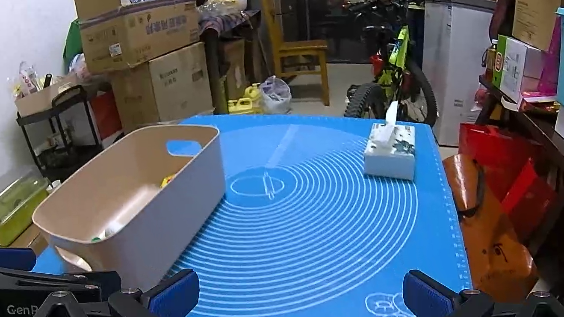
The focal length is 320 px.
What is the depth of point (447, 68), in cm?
137.4
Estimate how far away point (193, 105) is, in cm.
130.4
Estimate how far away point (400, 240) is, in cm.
43.2
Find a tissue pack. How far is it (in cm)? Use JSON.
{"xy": [392, 160], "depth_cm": 53.8}
